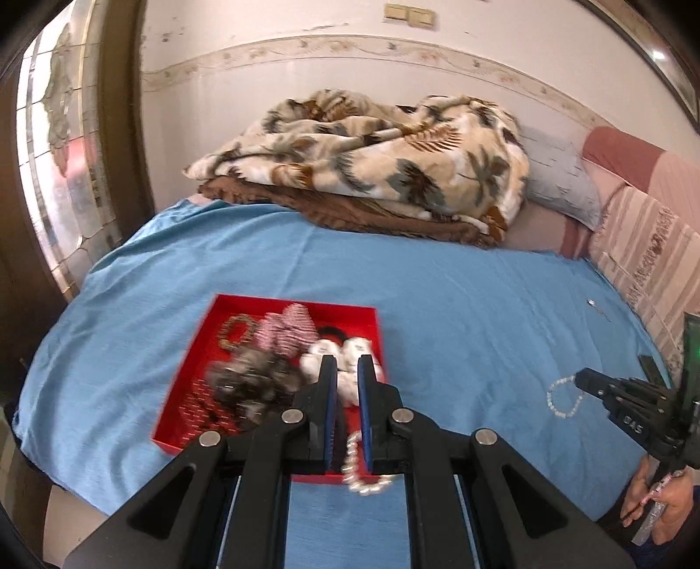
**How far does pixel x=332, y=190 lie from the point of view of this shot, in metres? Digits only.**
0.595

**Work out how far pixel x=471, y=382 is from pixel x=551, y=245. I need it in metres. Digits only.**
0.649

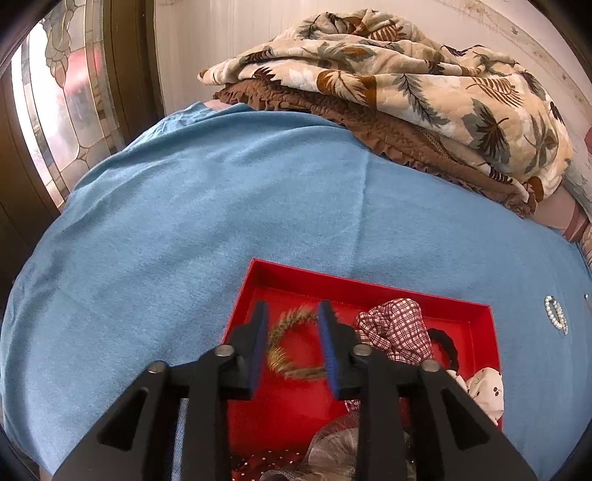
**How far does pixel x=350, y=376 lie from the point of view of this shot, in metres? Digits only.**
0.069

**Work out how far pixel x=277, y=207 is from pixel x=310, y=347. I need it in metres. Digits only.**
0.164

